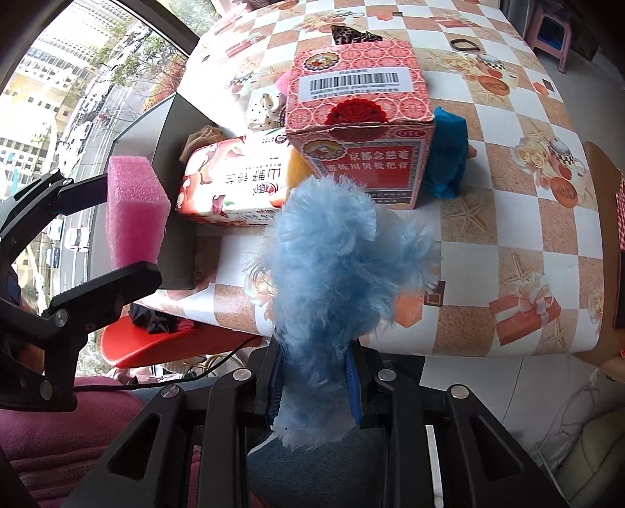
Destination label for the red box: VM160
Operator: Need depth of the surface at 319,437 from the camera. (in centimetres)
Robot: 10.6 centimeters
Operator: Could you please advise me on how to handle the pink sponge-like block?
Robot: Grip it gently, as it looks soft and could be squashed or torn by too much force.
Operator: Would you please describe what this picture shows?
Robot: A black gripper holds a fluffy light-blue object in front of a table with a checked, patterned cloth and some boxes on it, while another black gripper holds a pink sponge-like block near a window overlooking a street.
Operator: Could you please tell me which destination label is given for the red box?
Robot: The destination label given for the red box is VM160.
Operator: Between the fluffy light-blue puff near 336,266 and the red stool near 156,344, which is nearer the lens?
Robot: The fluffy light-blue puff
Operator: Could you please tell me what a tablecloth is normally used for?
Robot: A tablecloth is normally used to cover a table, protecting its surface and decorating it.
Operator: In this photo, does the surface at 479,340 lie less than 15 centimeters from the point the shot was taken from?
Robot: Nope
